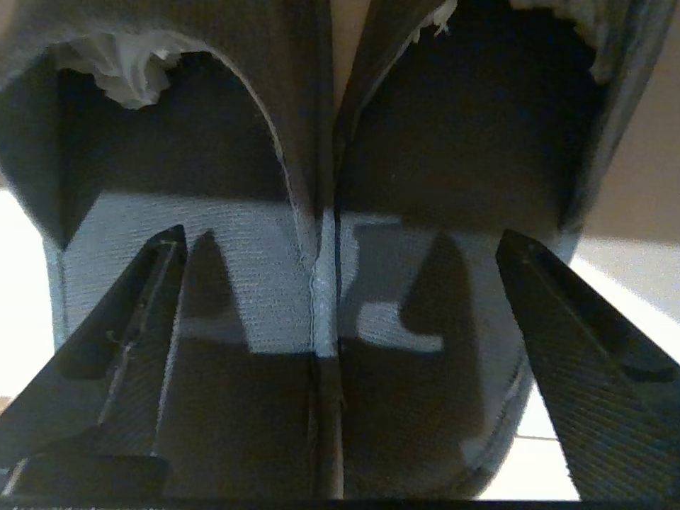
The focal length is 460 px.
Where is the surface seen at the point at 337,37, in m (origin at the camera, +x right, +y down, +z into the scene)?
(-0.001, -0.082, 0.172)

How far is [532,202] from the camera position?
6.55 inches

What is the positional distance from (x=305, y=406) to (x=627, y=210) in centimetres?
13.5

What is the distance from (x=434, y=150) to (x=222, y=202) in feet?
0.253

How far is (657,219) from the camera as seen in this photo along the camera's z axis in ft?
0.550

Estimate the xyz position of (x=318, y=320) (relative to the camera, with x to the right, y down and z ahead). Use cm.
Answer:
(-0.5, 1.6, 11.0)

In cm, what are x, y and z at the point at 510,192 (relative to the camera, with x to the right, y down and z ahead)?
(6.0, -2.2, 16.6)

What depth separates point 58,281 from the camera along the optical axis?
146mm

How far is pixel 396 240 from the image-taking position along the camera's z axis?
0.160m

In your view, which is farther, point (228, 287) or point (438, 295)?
point (438, 295)

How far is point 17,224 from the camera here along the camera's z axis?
0.488ft

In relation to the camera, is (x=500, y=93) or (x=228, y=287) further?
(x=500, y=93)

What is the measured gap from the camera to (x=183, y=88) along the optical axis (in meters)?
0.157

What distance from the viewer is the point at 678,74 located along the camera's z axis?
17.7cm

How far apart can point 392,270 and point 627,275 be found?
0.082m

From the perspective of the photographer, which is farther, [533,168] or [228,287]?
[533,168]

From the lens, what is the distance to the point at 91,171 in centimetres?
15.2

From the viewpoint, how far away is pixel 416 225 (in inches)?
6.33

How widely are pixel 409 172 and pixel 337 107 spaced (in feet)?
0.117

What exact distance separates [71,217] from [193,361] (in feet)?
0.273
